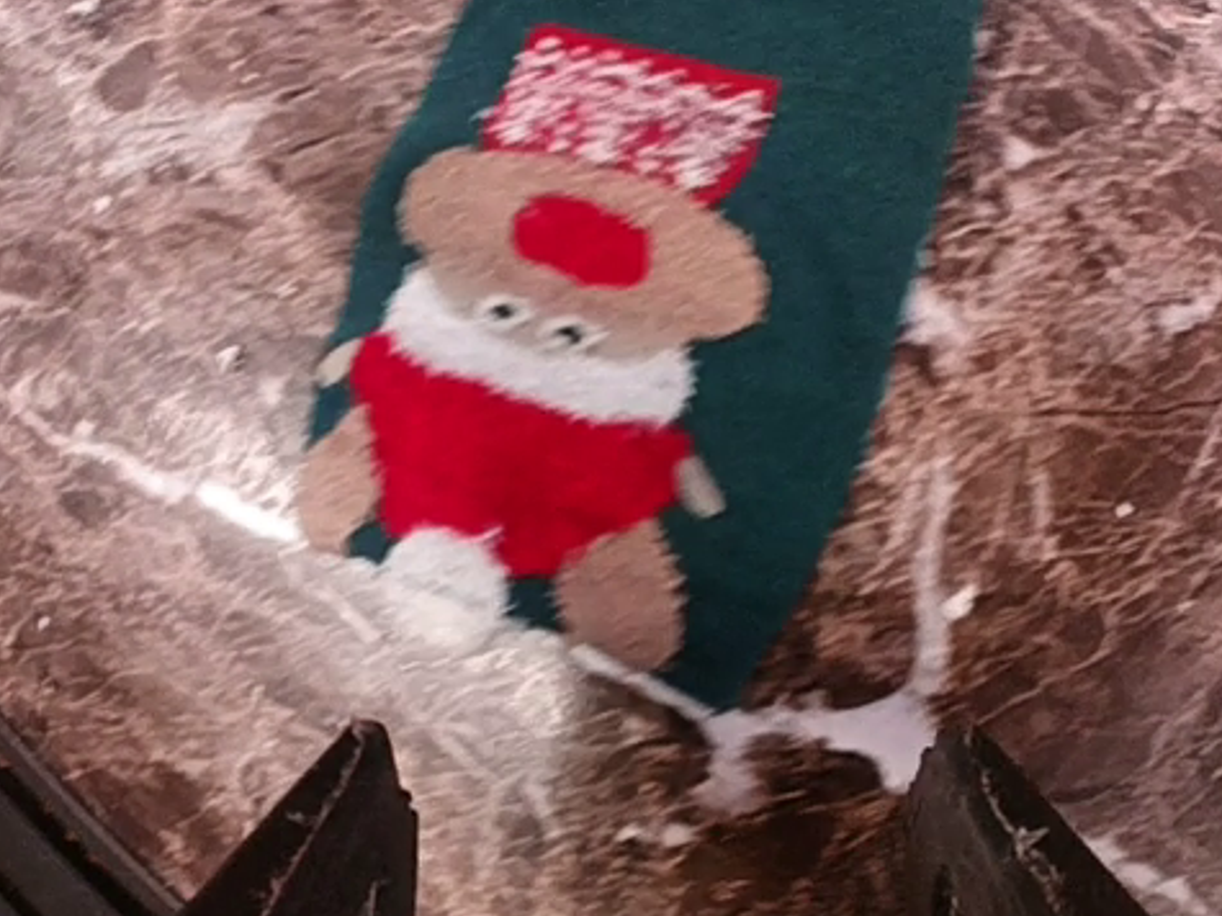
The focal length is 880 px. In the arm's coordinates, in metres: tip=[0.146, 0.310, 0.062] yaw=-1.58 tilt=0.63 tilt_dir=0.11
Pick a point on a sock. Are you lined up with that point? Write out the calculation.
Sock: at (654, 196)
Spot straight below the gripper: (692, 681)
Offset right in the image ~ -0.006 m
Offset up in the image ~ 0.069 m
Image right, in the arm's axes = (cos(yaw), sin(yaw)) = (cos(-1.58), sin(-1.58)) = (-0.009, -1.000)
Image up, in the arm's axes = (-sin(yaw), cos(yaw)) = (1.000, -0.009)
Move = offset right * image right + offset up * image up = -0.006 * (-0.009, -1.000) + 0.069 * (1.000, -0.009) = (0.069, 0.005) m
Target = tip + move = (0.146, 0.310) + (0.069, 0.005) = (0.215, 0.315) m
Distance to move = sqrt(0.069**2 + 0.005**2) = 0.069 m
Lined up (within 0.02 m)? 0.069 >= 0.02, so no
